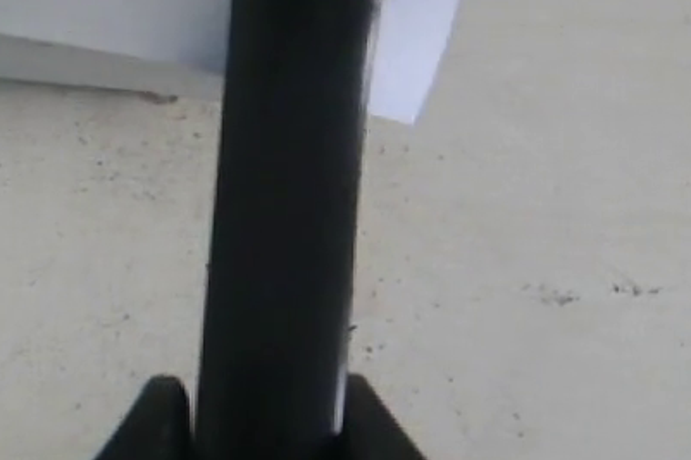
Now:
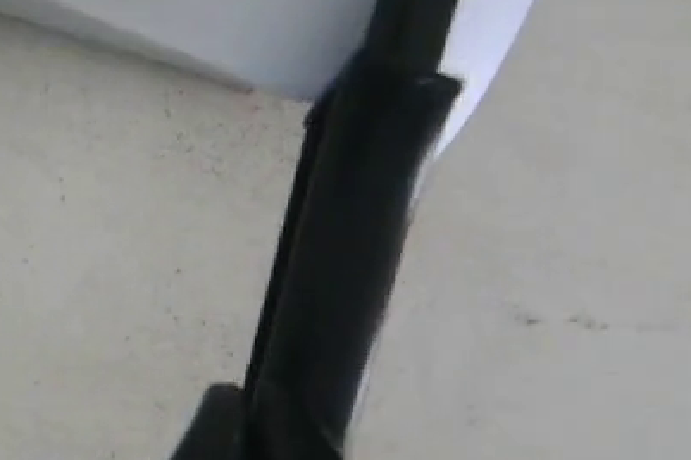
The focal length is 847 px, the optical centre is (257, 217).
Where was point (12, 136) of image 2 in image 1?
out of view
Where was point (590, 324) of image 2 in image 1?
[634, 292]
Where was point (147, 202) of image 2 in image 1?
[75, 246]
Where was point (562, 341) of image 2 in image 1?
[605, 320]
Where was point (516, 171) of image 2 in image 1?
[501, 128]
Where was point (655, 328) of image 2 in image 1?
out of view
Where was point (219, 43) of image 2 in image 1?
[97, 23]
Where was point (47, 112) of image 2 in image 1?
out of view
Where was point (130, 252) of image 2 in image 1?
[64, 308]
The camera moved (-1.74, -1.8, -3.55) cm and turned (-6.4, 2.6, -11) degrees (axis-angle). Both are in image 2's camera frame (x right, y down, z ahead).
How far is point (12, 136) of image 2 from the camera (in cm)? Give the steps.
Match in image 1: out of view, so can't triangulate
Depth by eye: about 20.7 cm
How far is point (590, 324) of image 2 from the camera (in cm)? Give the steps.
Match in image 1: (634, 292)
Lens distortion: small
With the camera's turn undone = (634, 292) rotated by (6.4, -2.6, 11) degrees = (575, 262)
Disparity in y = 262 - 324 = -62 px
Pixels from centre = 262 - 217 = 45 px
Depth = (focal length * move down - pixels from centre * move ahead) / disparity = (847 * (-1.8) - 45 * (-3.55)) / (-62) = (-1524.6 - (-159.75)) / (-62) = -1364.85 / (-62) = 22.0 cm
